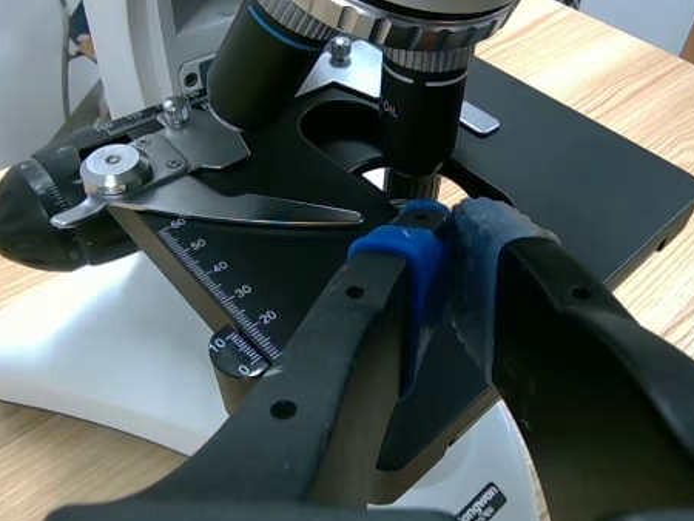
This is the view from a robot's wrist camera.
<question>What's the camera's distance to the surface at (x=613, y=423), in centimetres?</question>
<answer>About 7.6 cm</answer>
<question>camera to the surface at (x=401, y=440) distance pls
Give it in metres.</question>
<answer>About 0.120 m</answer>
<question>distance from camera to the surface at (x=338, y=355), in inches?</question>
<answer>About 3.2 in</answer>
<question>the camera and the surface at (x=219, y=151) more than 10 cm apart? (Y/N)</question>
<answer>Y</answer>
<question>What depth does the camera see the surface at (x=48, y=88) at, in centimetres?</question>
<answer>About 136.2 cm</answer>
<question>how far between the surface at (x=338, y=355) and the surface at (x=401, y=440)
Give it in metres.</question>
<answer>About 0.046 m</answer>
